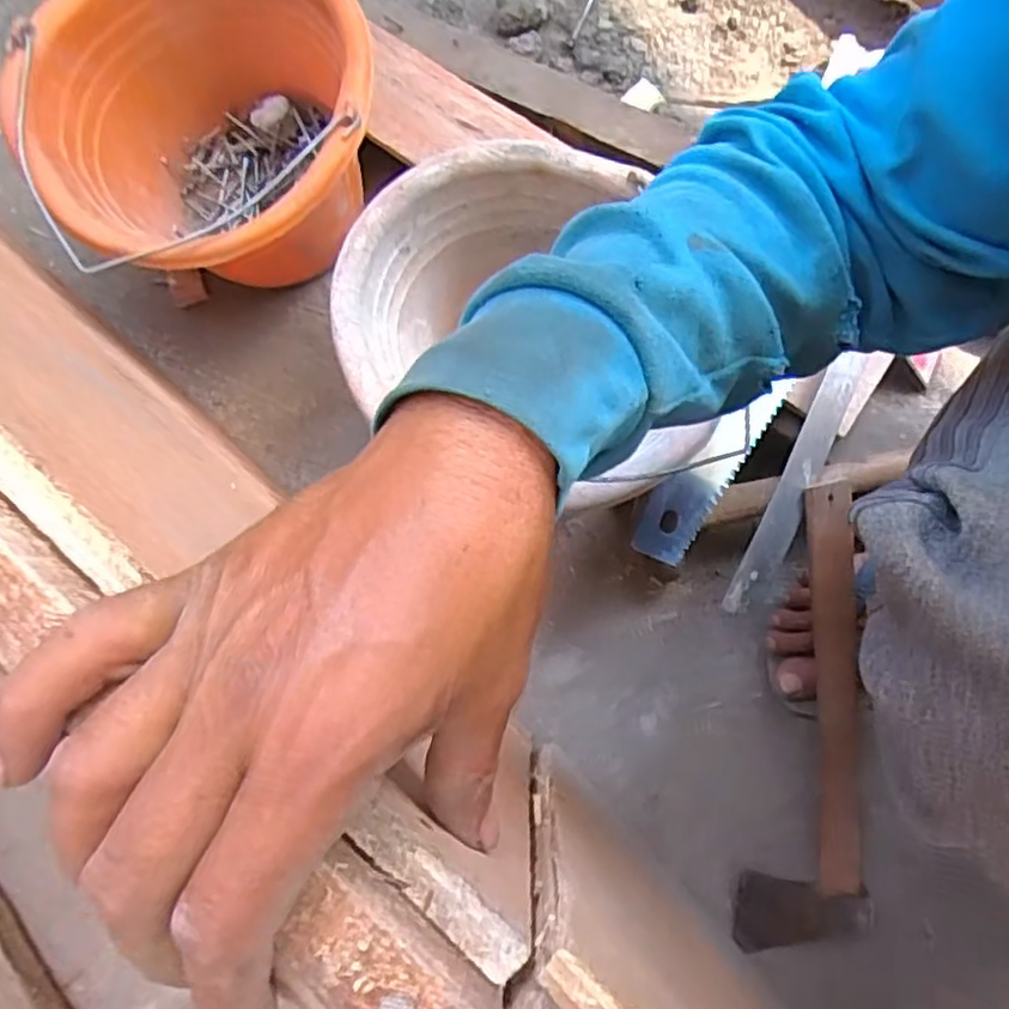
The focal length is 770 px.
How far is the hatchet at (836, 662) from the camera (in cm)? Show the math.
Endpoints: (809, 489), (806, 945)
Physical size ≈ 34.1 cm
Apparent size = sqrt((809 - 806)^2 + (945 - 489)^2) = 456 px
Distance = focal length * physical size / apparent size = 770 * 34.1 / 456 = 57.6 cm
